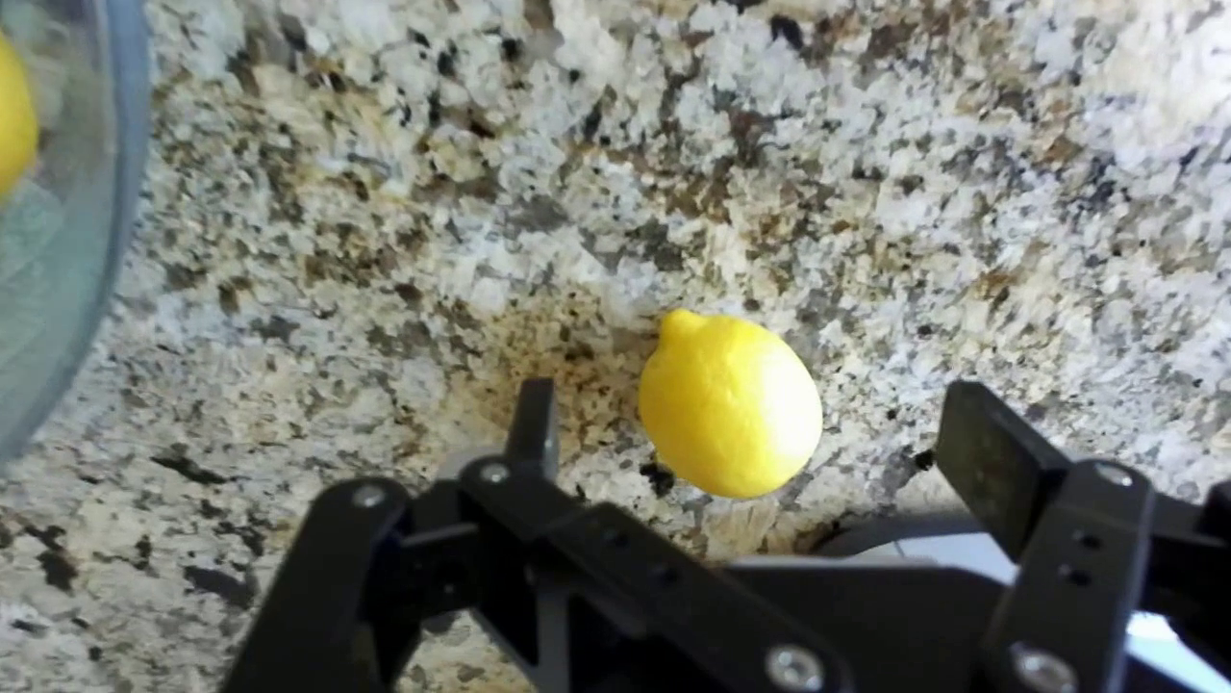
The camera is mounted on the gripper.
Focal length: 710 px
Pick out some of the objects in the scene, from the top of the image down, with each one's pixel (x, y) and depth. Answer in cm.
1. clear glass bowl: [70, 101]; 20.8 cm
2. yellow lemon: [18, 124]; 16.5 cm
3. yellow lemon: [725, 403]; 21.8 cm

